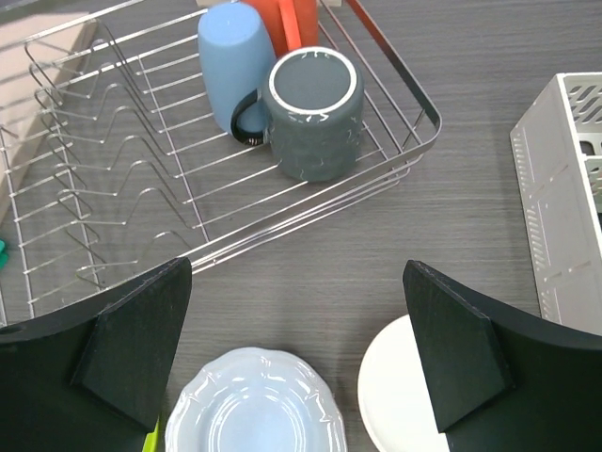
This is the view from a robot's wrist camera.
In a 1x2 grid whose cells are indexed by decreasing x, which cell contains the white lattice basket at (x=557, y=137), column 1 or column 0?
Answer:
column 0
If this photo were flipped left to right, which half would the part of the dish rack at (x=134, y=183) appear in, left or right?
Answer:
right
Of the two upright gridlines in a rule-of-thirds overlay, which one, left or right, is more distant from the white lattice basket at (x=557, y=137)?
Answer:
left
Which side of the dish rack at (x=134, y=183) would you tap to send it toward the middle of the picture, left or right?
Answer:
left
